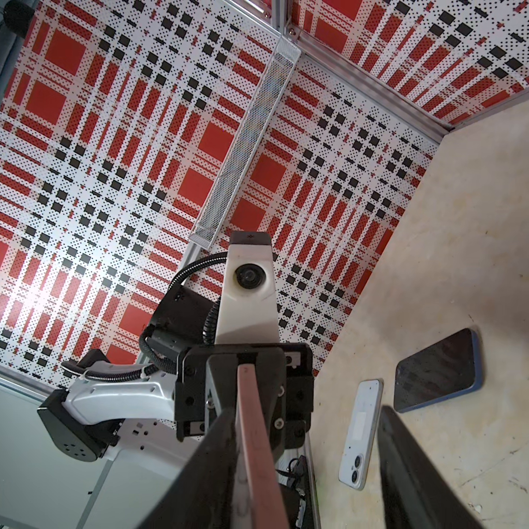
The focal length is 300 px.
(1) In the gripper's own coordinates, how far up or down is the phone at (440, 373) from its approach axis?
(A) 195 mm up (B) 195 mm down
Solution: (B) 195 mm down
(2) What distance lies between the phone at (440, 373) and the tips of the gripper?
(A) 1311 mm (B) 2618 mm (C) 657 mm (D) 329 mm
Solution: (D) 329 mm
